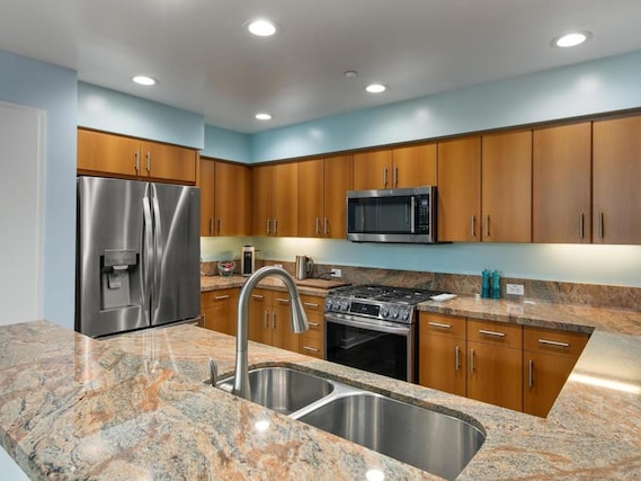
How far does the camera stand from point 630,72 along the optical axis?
7.85 feet

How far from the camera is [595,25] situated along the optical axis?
81.9 inches

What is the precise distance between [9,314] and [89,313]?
0.45 metres

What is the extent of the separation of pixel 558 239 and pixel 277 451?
2567 millimetres

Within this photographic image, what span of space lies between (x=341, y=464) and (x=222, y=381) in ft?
2.64

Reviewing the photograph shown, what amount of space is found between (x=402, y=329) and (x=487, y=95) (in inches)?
70.2

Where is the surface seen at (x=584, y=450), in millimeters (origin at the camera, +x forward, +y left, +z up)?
(847, -551, -438)

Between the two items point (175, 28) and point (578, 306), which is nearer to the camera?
point (175, 28)

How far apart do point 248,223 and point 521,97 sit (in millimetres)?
2961

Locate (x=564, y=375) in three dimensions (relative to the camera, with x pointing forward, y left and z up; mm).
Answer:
(2371, -1429, -790)

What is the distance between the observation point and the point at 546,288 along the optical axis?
2950 millimetres

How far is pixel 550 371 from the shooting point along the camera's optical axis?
2.42 metres

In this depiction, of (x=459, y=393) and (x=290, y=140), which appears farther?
(x=290, y=140)

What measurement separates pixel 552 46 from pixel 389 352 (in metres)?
2.20

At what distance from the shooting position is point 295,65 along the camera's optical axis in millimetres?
2649

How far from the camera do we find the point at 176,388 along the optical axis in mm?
1051

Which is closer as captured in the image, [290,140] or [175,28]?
[175,28]

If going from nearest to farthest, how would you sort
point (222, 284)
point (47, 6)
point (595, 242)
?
point (47, 6) < point (595, 242) < point (222, 284)

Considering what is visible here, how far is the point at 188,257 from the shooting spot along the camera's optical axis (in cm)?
344

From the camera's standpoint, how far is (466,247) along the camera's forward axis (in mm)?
3347

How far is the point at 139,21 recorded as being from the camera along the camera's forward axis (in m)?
2.10

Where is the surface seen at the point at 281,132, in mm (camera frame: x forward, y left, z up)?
(4261, 409, 1124)

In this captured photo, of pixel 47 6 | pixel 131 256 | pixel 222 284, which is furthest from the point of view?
pixel 222 284
